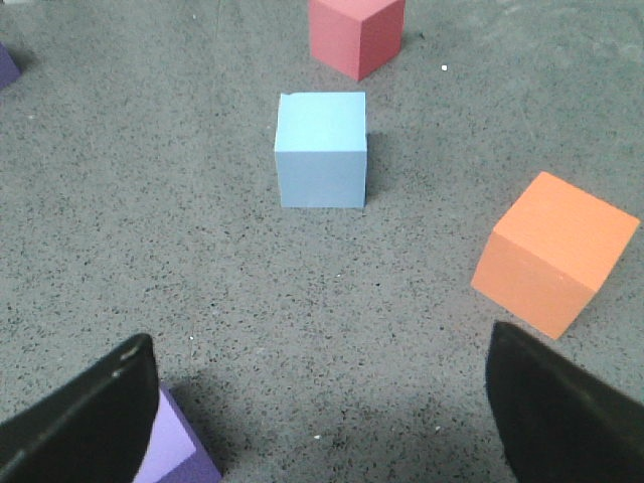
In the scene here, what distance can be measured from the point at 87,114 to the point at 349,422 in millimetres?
341

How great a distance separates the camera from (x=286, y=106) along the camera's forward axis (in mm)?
350

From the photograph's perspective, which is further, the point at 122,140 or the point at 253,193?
the point at 122,140

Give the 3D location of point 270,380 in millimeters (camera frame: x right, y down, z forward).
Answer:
(-29, 88, 291)

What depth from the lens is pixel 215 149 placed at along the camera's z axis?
407mm

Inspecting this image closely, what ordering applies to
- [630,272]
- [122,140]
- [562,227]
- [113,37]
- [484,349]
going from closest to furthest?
[562,227] → [484,349] → [630,272] → [122,140] → [113,37]

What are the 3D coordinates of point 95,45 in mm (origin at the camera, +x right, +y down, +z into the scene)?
(-223, -183, 498)

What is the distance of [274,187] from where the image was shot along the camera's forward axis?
1.253 feet

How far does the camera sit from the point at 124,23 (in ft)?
1.71

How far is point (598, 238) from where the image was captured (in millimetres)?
271

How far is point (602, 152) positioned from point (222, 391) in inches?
13.30

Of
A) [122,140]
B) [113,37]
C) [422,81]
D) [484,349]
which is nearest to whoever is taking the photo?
[484,349]

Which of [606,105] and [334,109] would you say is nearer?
[334,109]

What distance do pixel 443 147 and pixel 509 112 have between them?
7.5cm

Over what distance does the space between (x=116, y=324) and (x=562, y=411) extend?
287 millimetres

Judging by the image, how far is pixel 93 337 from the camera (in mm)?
309

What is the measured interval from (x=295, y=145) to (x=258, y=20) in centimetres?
25.9

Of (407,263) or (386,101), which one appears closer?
(407,263)

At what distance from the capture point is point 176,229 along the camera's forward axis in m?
0.36

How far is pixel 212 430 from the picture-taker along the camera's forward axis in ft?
0.90

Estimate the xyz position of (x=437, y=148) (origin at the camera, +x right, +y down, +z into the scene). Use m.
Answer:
(0.096, -0.066, 0.403)

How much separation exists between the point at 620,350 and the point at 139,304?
0.30m

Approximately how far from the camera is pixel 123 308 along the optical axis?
1.053 feet
